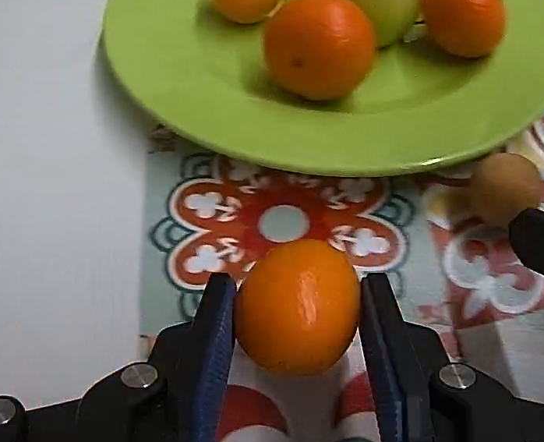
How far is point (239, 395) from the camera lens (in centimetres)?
13.5

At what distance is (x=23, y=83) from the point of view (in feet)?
0.68

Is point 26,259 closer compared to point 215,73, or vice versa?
point 26,259

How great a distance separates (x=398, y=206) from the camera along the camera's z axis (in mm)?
164

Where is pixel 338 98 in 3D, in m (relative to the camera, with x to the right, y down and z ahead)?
(0.026, -0.047, 0.180)

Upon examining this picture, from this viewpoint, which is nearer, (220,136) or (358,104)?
(220,136)

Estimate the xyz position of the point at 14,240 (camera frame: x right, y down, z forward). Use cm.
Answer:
(-9.8, 1.0, 16.4)

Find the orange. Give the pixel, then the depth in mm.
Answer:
(298, 308), 105 mm

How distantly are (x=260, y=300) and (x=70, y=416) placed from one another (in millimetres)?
49

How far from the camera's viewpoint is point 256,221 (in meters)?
0.16

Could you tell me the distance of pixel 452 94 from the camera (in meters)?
0.17

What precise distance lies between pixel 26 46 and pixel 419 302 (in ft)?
0.75

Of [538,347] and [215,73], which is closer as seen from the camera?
[538,347]

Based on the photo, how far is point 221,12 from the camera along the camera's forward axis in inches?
7.76

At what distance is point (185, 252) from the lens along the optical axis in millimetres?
159

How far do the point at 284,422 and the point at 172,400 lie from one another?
2.49 inches

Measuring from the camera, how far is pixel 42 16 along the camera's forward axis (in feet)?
0.77

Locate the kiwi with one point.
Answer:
(505, 187)

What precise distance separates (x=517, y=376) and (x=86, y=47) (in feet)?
0.77
